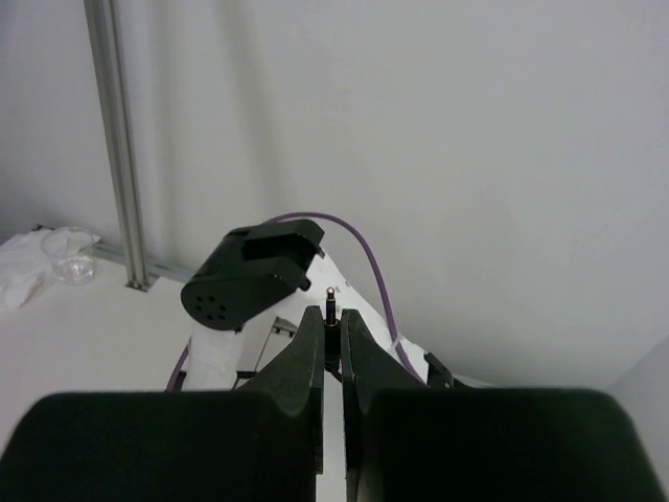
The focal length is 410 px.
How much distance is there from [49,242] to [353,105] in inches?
27.36

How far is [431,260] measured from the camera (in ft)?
2.672

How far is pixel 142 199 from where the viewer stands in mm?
841

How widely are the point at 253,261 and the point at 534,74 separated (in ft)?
1.577

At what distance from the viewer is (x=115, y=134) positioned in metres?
0.657

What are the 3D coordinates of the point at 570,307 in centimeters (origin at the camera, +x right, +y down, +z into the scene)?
(46.3, 10.5, 83.0)

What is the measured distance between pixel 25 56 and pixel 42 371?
21.09 inches

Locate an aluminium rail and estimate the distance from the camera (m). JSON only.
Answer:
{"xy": [116, 146], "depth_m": 0.669}

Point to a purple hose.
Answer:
[368,251]

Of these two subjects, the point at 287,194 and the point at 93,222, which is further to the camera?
the point at 93,222

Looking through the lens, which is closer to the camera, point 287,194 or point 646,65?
point 646,65

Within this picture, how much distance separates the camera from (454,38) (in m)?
0.558

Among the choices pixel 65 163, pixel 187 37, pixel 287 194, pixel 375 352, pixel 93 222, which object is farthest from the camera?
pixel 93 222

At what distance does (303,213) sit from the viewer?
730mm

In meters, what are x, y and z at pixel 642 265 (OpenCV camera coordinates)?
(0.546, 0.016, 0.740)

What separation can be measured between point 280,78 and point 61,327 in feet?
1.960

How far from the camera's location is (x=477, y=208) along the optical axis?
28.51 inches

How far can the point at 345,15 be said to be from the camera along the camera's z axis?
565mm

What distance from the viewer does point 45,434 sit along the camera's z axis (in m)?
0.032
